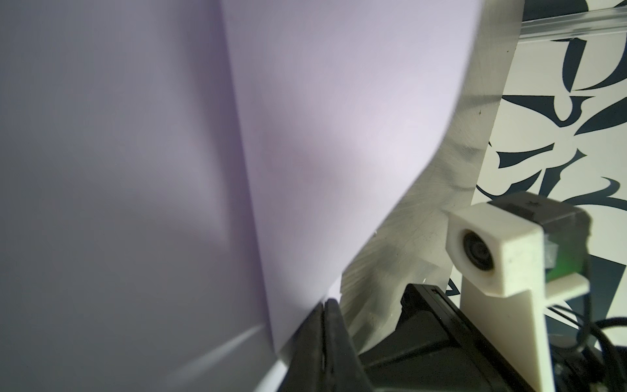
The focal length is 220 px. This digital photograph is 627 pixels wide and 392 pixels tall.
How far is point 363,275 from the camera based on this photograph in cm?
13.4

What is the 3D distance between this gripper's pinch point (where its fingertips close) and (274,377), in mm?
30

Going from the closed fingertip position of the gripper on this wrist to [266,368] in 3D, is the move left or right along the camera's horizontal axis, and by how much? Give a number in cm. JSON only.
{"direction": "left", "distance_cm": 2.1}

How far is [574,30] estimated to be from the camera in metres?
0.502

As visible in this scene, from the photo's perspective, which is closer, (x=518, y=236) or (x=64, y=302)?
(x=64, y=302)

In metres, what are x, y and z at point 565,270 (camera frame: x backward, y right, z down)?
(-0.093, 0.104, 0.033)

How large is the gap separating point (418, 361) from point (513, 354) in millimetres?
48

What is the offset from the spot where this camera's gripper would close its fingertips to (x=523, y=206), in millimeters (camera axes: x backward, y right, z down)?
(-7, 94, -43)

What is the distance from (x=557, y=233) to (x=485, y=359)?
7.5 cm

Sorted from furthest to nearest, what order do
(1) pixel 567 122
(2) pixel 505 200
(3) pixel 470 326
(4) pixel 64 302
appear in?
(1) pixel 567 122
(3) pixel 470 326
(2) pixel 505 200
(4) pixel 64 302

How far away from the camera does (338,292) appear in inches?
4.36

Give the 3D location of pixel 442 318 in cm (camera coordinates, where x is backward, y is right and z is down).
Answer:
(-13.4, 7.4, 7.5)

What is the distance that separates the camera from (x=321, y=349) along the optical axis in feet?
0.227

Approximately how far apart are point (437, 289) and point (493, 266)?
78 mm

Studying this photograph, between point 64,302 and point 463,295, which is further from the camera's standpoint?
point 463,295

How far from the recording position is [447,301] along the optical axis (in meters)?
0.153

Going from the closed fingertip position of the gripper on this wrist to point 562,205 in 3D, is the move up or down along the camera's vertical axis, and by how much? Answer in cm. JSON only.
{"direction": "up", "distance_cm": 4.4}

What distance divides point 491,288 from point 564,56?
0.743 metres

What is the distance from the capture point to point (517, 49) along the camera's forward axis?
569 mm

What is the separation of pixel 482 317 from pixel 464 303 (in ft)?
0.047

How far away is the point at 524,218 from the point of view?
94 mm

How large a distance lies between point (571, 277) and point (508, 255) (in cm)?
3.8

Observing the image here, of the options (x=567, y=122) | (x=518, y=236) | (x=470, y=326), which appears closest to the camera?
(x=518, y=236)

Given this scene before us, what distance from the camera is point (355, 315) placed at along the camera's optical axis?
14.1 centimetres

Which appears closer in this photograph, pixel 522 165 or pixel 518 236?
pixel 518 236

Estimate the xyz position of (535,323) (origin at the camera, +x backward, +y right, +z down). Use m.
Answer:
(-0.094, 0.092, 0.055)

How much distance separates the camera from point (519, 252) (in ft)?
0.282
